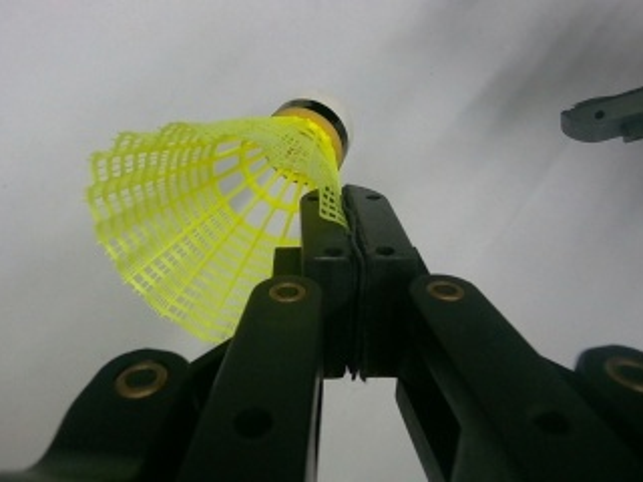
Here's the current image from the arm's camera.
How much distance separates the camera from pixel (284, 284), in meters? Digits only.
0.082
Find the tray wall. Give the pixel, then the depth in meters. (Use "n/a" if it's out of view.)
n/a
